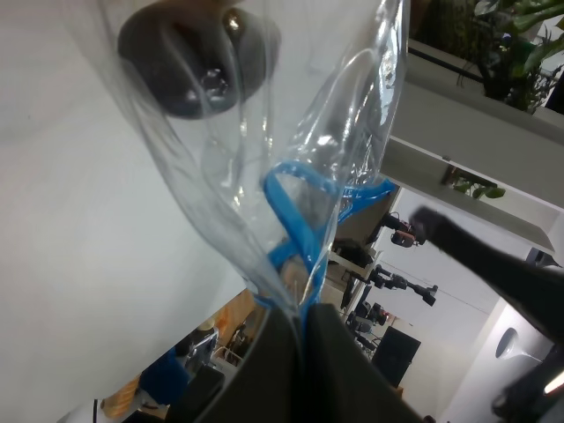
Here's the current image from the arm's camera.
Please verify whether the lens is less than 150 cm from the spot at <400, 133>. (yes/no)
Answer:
No
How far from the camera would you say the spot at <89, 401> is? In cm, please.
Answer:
It's about 47.7 cm away.
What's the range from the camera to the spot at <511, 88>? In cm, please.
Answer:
I'd say 363.1 cm.
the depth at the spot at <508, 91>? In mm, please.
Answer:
Looks like 3648 mm.
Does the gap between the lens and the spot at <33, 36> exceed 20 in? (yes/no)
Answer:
No
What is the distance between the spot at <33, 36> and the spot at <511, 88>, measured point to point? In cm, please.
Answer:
Close to 384.2 cm.
